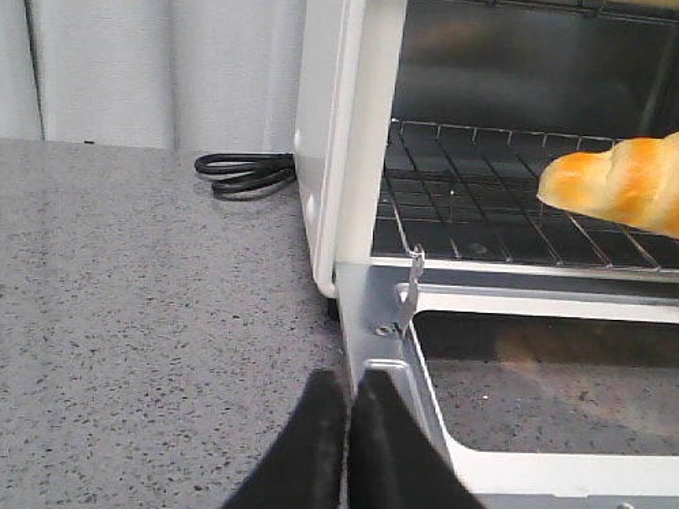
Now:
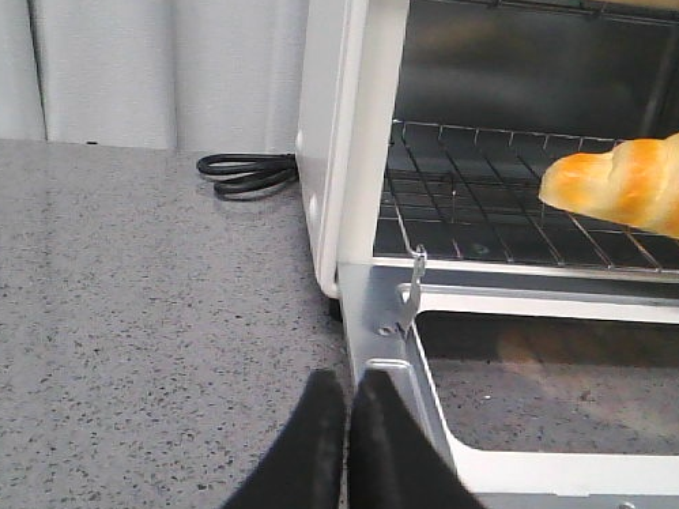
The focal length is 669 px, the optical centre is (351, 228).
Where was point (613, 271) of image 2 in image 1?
[612, 271]
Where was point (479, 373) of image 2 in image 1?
[477, 373]
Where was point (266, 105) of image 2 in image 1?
[263, 104]
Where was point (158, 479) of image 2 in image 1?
[154, 481]
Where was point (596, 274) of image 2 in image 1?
[595, 273]
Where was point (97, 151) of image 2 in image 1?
[94, 151]
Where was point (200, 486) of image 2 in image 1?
[197, 488]
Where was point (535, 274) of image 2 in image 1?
[533, 273]
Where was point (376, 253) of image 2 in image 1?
[374, 253]
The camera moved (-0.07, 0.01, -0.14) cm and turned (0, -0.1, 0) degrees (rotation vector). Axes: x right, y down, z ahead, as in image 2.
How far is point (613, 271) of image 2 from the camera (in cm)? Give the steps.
Match in image 1: (612, 271)
Lens distortion: small
Corrected for the turn = (612, 271) rotated by (0, 0.1, 0) degrees = (613, 271)
Parallax in x = 613 - 613 = 0 px, too small to triangulate
Estimated depth ~ 36.9 cm
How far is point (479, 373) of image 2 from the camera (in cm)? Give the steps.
Match in image 1: (477, 373)
Lens distortion: small
Corrected for the turn = (477, 373) rotated by (0, 0.1, 0) degrees = (478, 373)
Parallax in x = 478 - 479 = -1 px, too small to triangulate
Estimated depth ~ 33.7 cm
